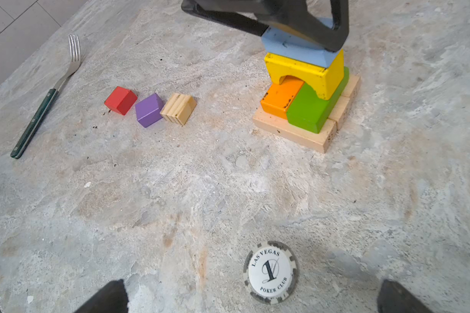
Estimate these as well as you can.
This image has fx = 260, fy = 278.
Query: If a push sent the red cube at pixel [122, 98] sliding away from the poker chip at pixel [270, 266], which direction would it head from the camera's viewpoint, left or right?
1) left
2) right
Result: 1
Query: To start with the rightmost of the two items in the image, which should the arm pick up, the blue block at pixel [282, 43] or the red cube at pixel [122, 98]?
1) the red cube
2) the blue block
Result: 2
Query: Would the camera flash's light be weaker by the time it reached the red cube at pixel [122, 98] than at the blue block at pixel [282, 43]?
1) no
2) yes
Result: 2
